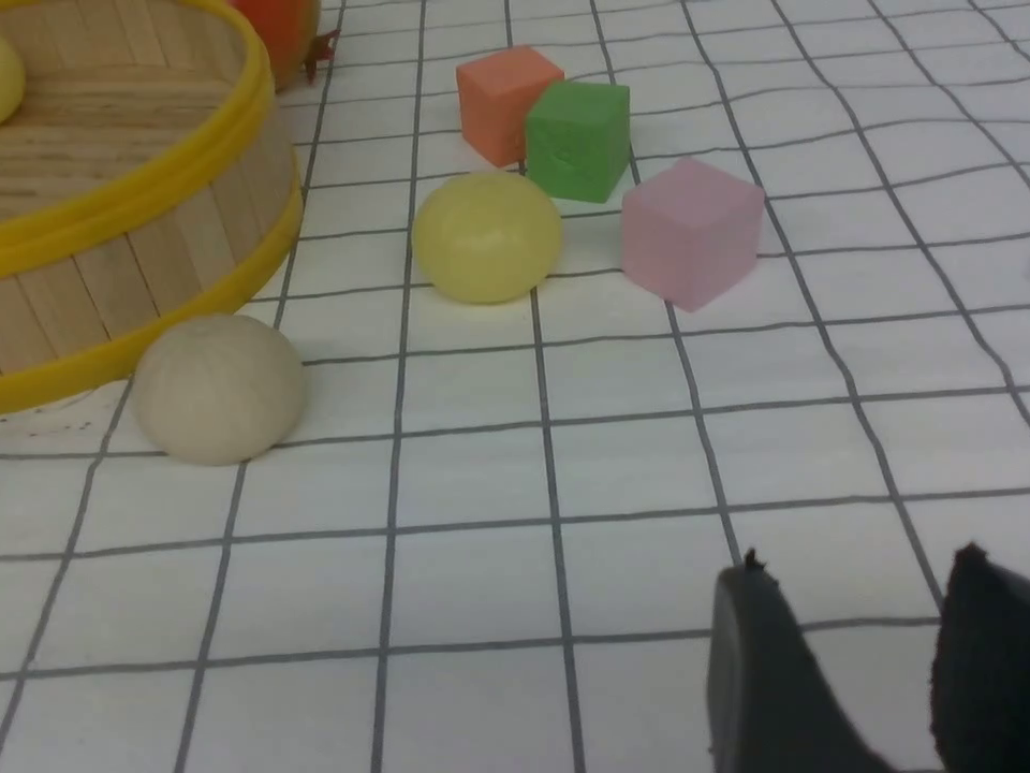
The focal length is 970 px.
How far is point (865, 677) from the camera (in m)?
0.241
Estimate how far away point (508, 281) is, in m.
0.355
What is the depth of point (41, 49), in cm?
47.1
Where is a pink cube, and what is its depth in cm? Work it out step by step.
Location: (693, 210)
Endpoints: (622, 205), (756, 263)
Size in the image = √((756 − 622)² + (263 − 205)²) = 146 px
True size ≈ 5.4 cm
Depth = focal length × true size ÷ size in the image = 970 × 5.4 ÷ 146 = 35.9 cm
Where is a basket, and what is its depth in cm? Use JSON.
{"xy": [112, 227], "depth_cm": 32.3}
